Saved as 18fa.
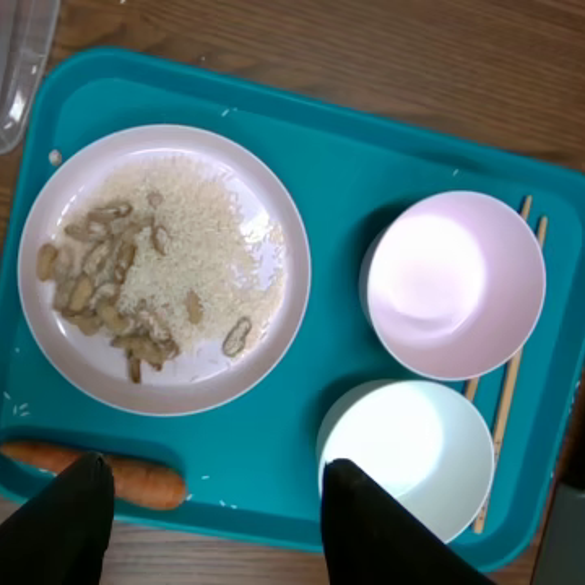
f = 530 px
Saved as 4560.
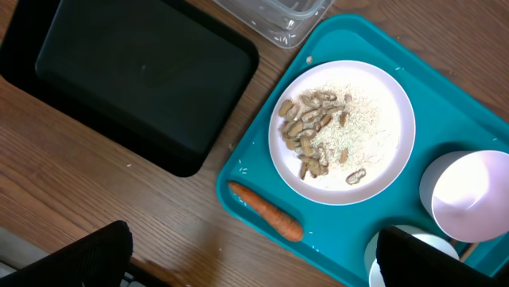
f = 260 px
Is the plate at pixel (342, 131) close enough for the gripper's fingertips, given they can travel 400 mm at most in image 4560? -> yes
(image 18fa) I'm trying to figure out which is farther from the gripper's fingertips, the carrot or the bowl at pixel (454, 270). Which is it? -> bowl
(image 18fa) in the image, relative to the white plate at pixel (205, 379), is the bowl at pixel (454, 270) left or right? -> right
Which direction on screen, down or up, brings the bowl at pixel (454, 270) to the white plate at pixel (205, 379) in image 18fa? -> down
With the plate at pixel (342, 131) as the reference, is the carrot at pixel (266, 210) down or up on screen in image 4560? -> down
